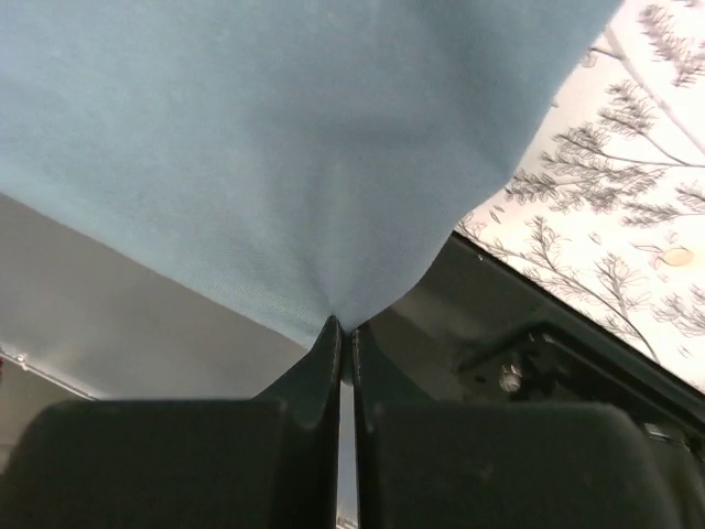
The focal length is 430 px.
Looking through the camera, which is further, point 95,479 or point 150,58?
point 150,58

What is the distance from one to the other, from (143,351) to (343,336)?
0.318 metres

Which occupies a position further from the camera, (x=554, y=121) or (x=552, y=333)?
(x=552, y=333)

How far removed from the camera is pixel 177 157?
179 mm

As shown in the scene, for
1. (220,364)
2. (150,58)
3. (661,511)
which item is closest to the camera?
(661,511)

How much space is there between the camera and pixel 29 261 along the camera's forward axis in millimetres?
328

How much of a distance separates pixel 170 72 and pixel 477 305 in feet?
0.539

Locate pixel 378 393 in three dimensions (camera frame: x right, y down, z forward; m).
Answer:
(0.005, 0.024, 0.082)

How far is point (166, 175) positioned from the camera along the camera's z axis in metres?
0.185

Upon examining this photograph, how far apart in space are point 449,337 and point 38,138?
0.217 metres

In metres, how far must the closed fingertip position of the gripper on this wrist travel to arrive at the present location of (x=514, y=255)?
0.080

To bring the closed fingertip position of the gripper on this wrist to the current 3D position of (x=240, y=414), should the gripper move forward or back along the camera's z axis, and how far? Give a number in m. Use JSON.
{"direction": "back", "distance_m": 0.116}

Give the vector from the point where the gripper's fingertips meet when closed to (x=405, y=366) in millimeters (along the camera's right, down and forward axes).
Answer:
(34, 41, 118)

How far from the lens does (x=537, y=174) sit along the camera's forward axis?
152 millimetres

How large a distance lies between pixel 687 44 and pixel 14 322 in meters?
0.550

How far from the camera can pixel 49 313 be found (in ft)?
1.276

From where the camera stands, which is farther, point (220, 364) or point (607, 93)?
point (220, 364)

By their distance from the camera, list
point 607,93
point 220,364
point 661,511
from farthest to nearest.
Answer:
point 220,364
point 607,93
point 661,511

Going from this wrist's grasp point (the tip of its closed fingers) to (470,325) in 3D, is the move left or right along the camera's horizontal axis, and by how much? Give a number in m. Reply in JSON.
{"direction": "right", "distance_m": 0.062}

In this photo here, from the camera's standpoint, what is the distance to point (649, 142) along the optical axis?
0.437ft

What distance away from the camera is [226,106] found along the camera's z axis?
0.520ft

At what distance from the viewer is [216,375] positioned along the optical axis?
1.201 feet

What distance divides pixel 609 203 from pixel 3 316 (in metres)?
0.533

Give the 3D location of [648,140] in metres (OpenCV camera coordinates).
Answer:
(0.092, -0.040, 0.133)

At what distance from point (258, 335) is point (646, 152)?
23.9 cm

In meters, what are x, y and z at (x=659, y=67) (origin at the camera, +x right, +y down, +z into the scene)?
(0.085, -0.056, 0.119)

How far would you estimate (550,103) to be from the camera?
0.436ft
